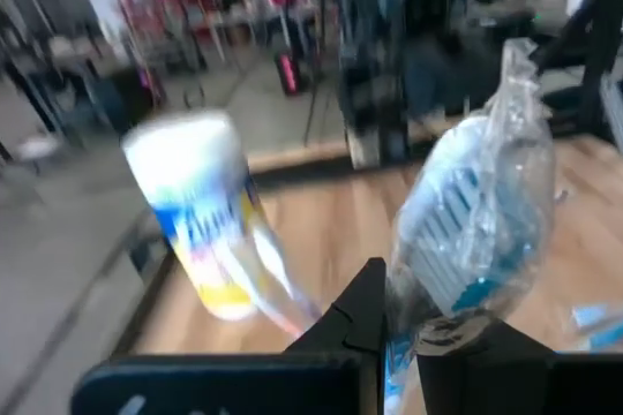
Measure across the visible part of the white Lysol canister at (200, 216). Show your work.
Real size ≈ 10.1 cm
Opposite edges: (164, 233), (255, 193)
Size in the image = √((255 - 164)² + (233 - 193)²) = 99 px
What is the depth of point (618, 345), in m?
0.38
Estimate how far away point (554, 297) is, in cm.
44.7
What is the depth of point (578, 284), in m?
0.46
